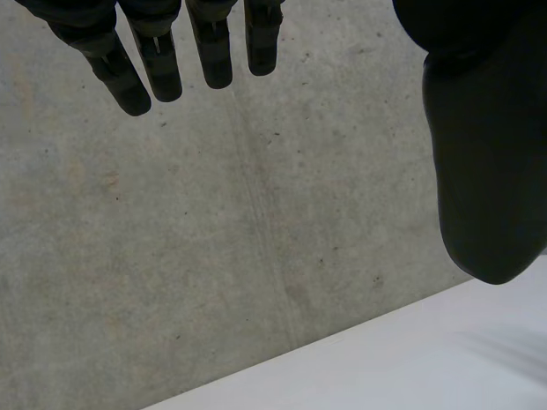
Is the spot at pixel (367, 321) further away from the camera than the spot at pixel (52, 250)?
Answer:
yes
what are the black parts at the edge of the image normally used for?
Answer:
gripping and handling objects
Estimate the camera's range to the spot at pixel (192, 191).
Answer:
0.651 m
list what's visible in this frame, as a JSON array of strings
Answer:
["black robot fingers", "black robot thumb", "grey concrete surface", "white surface"]
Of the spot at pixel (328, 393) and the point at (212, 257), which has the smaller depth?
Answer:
the spot at pixel (328, 393)
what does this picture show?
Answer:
A black robotic hand's fingers and thumb reach in from the top and right over a bare, stained grey concrete surface, with a plain white surface at the bottom right.
